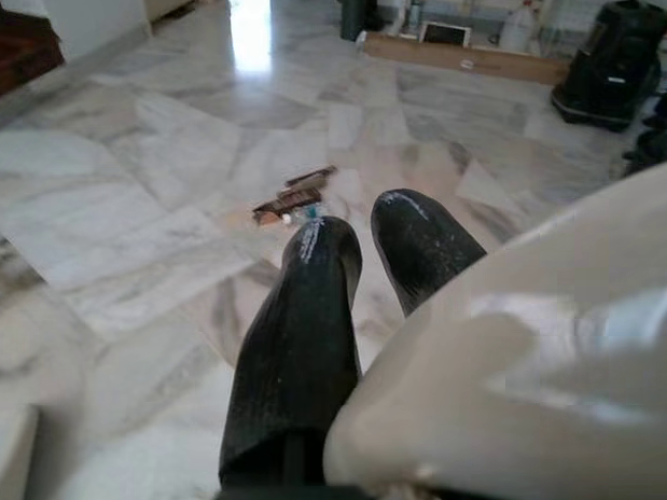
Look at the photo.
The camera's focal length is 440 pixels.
**Question:** Between the spot at (272, 421) and the spot at (51, 264), what's the distance? (in inches) Roughly is fine. Return JSON.
**Answer:** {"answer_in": 47}

**Question:** Find the real distance, not the image one, between the spot at (388, 392) and the spot at (82, 342). (in inches) Roughly is fine. Return JSON.
**Answer:** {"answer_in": 40}

**Question:** If you stretched a string from the spot at (433, 316) straight to the spot at (577, 330), how long would it be? (in inches) Roughly is fine. Return JSON.
**Answer:** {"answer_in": 1}

